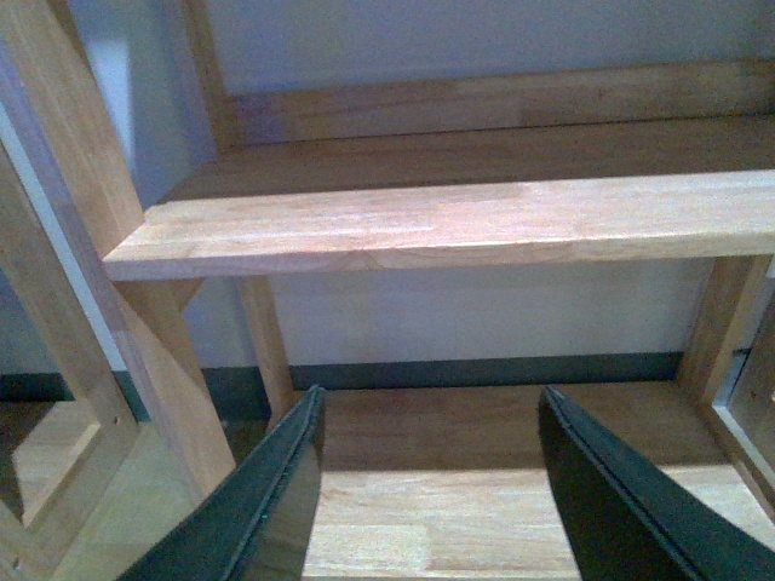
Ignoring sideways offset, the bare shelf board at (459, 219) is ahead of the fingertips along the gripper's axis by 9.3 inches.
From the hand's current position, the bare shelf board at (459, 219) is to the right.
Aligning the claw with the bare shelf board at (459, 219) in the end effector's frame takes 1.6 inches to the right and 2.0 inches down.
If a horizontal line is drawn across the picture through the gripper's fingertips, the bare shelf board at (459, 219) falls above it.
